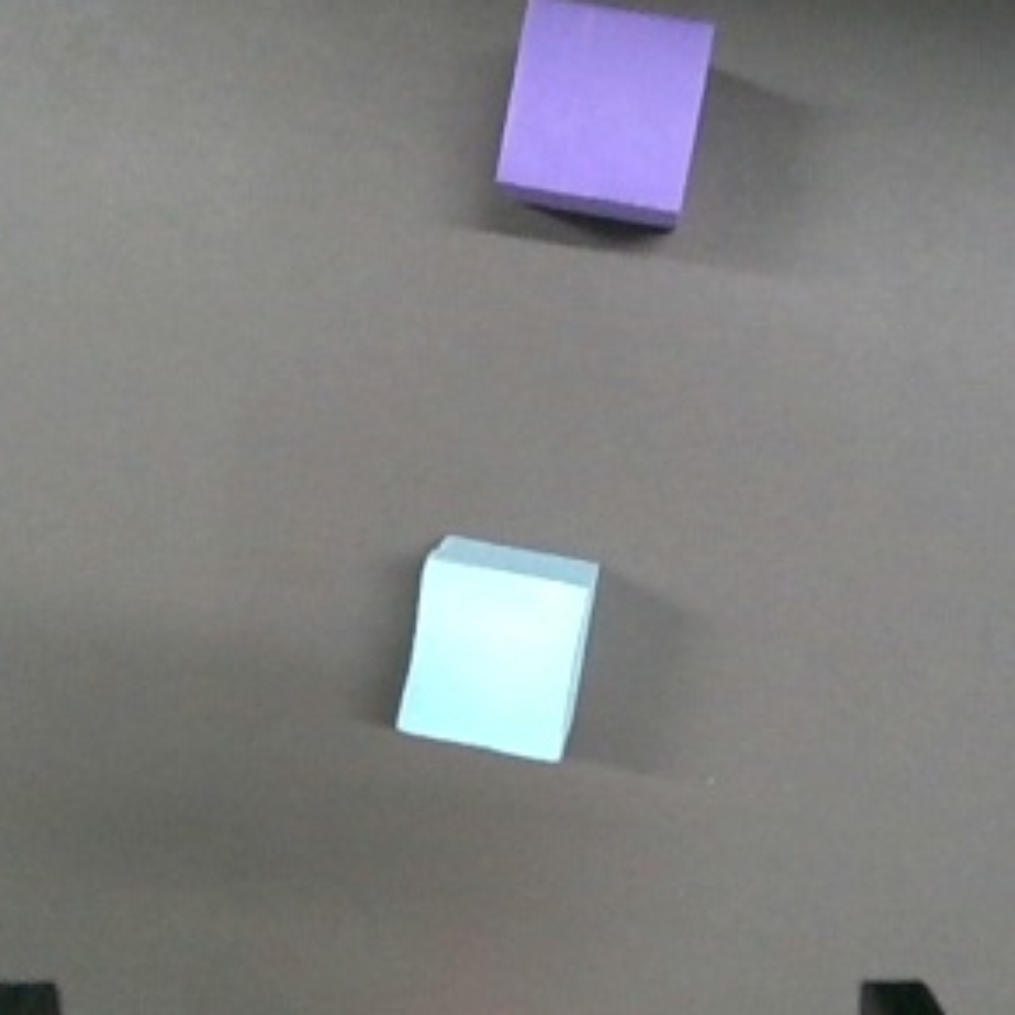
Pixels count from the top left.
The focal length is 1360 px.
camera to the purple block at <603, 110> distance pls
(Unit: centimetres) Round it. 44 centimetres
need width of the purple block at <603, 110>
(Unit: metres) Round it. 0.06 metres
